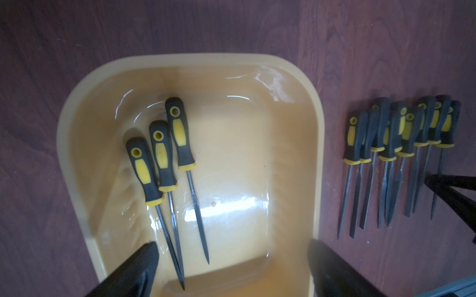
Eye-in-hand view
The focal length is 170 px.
What is the remaining forward travel for the fingers to reach the shallow yellow plastic storage box seen at (319, 134)? 4.8 cm or so.
How far left or right should I steer the arm to line up with the shallow yellow plastic storage box seen at (319, 134)? My estimate is 6.0 cm right.
